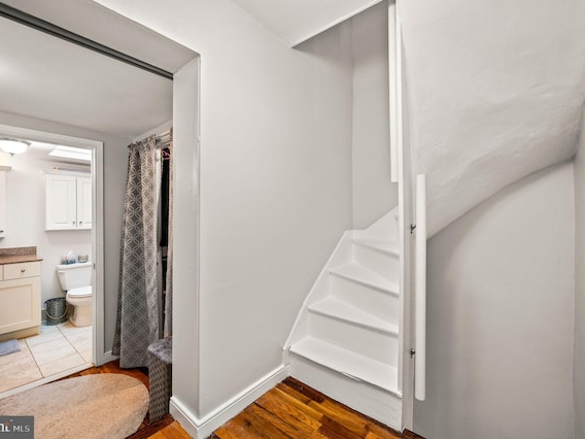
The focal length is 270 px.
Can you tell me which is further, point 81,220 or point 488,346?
point 81,220

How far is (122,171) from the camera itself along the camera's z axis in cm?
285

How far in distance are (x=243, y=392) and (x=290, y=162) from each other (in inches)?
50.9

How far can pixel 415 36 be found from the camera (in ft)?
4.02

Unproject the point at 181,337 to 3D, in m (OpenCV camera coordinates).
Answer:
(-0.54, 0.57, 1.33)

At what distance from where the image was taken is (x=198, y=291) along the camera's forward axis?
1.23 meters

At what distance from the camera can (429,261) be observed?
7.02 feet

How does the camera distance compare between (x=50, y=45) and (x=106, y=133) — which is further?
(x=106, y=133)

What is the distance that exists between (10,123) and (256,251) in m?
2.42

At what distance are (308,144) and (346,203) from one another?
68cm

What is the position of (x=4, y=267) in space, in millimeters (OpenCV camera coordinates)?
(-3310, 550, 3155)

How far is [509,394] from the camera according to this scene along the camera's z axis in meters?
1.89

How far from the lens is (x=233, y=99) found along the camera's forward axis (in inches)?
53.2

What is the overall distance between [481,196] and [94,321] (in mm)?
3515

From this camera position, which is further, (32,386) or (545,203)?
(32,386)

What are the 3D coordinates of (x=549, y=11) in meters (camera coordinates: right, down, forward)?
(0.99, -0.80, 1.05)

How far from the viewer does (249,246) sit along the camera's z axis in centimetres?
144

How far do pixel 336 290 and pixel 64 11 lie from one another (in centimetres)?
193

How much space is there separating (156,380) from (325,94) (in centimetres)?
227

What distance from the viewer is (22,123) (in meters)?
2.28

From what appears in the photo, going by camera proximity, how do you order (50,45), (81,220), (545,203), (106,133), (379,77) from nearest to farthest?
(50,45) < (545,203) < (379,77) < (106,133) < (81,220)

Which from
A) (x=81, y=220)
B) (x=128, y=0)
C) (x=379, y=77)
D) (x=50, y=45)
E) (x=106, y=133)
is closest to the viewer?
(x=128, y=0)

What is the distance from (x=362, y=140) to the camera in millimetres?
2338
